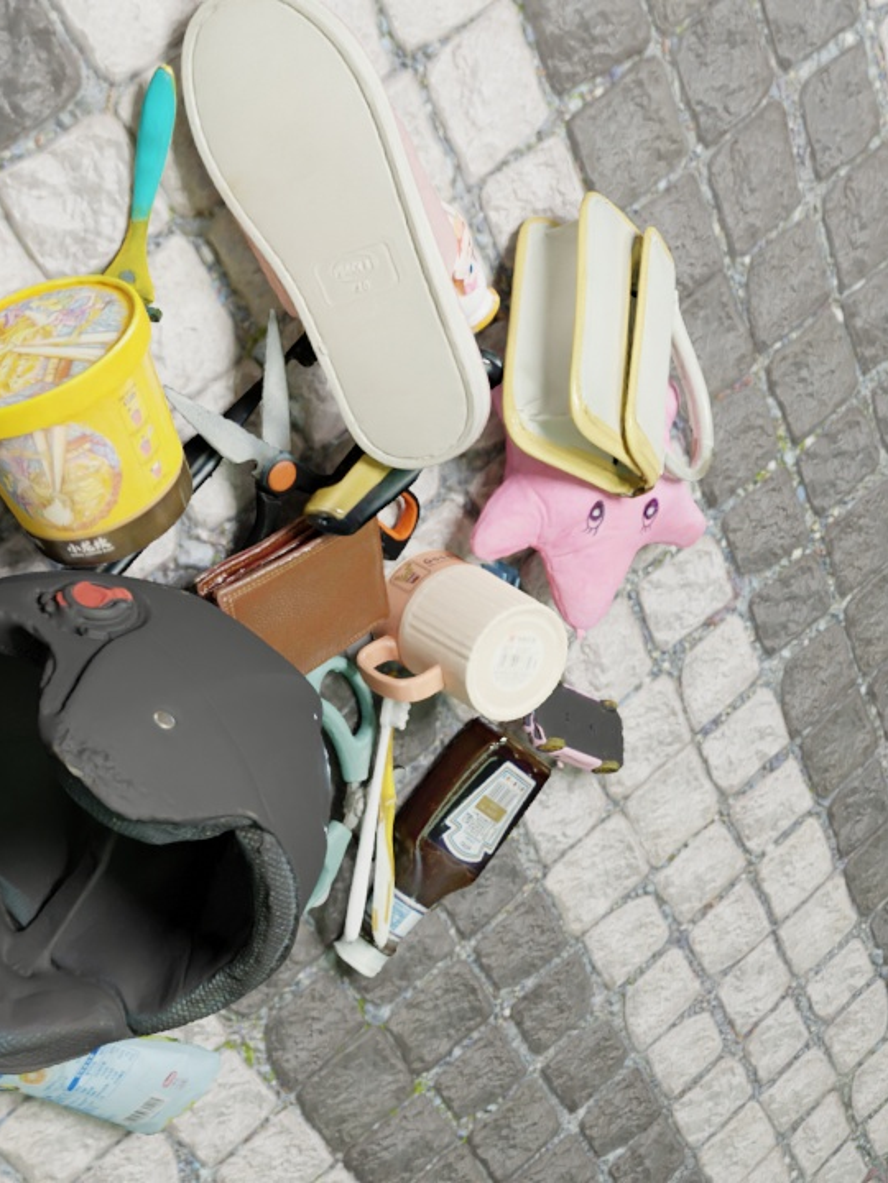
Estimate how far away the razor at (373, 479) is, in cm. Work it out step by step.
Opposite edges: (312, 526), (502, 364)
Actual size parallel to the image plane ≈ 14.7 cm
Size in the image = √((502 - 312)² + (526 - 364)²) = 250 px
Focal length ≈ 1510 px
Depth = focal length · actual size / size in the image = 1510 · 14.7 / 250 = 88.8 cm
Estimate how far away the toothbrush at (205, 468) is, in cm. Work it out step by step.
Opposite edges: (312, 348), (92, 570)
Actual size parallel to the image plane ≈ 18.1 cm
Size in the image = √((312 - 92)² + (570 - 348)²) = 313 px
Depth = focal length · actual size / size in the image = 1510 · 18.1 / 313 = 87.3 cm
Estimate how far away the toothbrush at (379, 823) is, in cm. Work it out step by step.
Opposite edges: (396, 700), (373, 945)
Actual size parallel to the image plane ≈ 16.4 cm
Size in the image = √((396 - 373)² + (945 - 700)²) = 246 px
Depth = focal length · actual size / size in the image = 1510 · 16.4 / 246 = 100.7 cm
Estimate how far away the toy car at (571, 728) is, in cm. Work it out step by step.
Opposite edges: (520, 722), (623, 759)
Actual size parallel to the image plane ≈ 7.8 cm
Size in the image = √((623 - 520)² + (759 - 722)²) = 109 px
Depth = focal length · actual size / size in the image = 1510 · 7.8 / 109 = 108.1 cm
